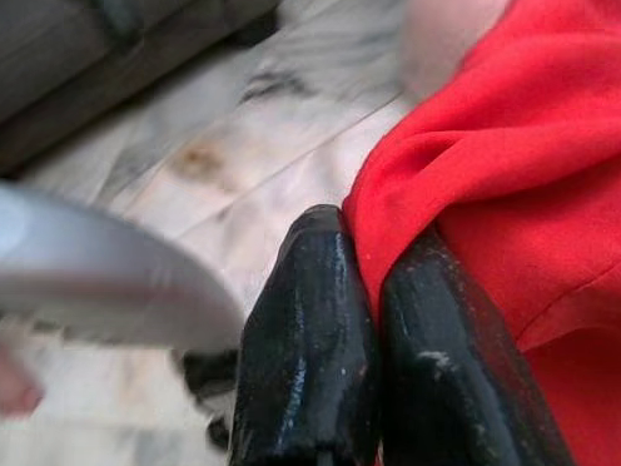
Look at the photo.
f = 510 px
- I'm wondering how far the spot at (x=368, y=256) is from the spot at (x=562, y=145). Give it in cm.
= 3.9
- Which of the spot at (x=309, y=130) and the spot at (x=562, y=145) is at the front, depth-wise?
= spot at (x=562, y=145)
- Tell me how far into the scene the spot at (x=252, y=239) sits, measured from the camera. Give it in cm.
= 102.2
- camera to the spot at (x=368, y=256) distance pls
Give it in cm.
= 6.4
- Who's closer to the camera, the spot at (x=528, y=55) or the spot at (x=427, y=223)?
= spot at (x=427, y=223)
